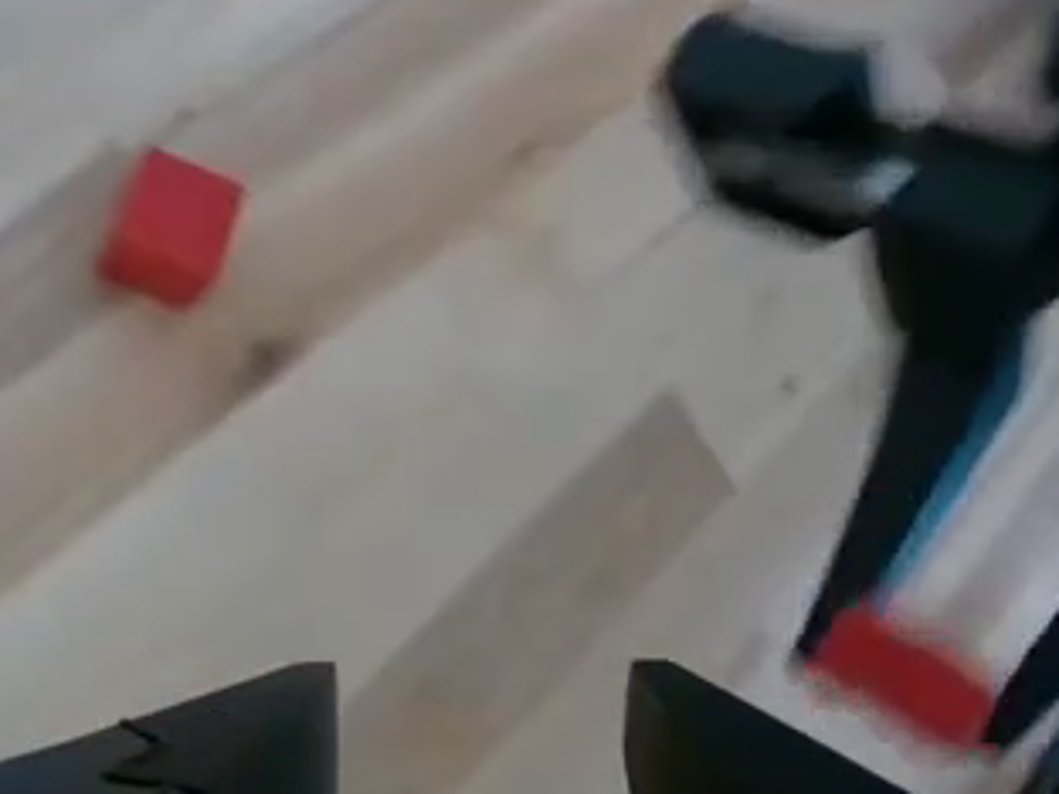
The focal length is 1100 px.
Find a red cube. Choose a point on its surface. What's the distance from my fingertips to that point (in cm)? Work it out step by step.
Where the fingertips would meet: at (483, 715), depth ≈ 11.0 cm
Red cube: at (171, 225), depth ≈ 29.7 cm
Forward = object depth - fingertip depth = 29.7 - 11.0 = 18.7 cm
Right of the fingertips ≈ -6.7 cm
Down from the fingertips ≈ -10.0 cm
Total distance = √(forward² + right² + down²) = √(18.7² + (-6.7)² + (-10.0)²) = 22.2 cm
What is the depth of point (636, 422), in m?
0.393
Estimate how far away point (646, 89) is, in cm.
41.3
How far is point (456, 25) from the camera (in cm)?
37.9
